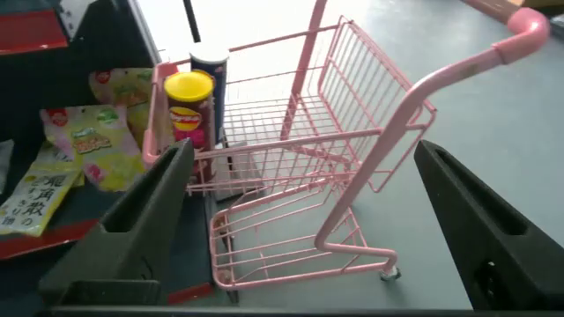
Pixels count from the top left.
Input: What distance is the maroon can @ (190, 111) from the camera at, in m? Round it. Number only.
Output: 0.43
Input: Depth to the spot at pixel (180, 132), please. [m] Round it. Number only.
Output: 0.46
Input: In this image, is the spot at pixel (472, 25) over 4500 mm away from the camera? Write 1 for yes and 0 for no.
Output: 0
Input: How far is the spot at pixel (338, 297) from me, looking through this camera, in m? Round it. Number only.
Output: 1.03
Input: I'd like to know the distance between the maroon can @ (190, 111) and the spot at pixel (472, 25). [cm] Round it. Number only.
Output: 285
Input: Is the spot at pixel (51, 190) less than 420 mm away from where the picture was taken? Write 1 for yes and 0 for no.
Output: 0
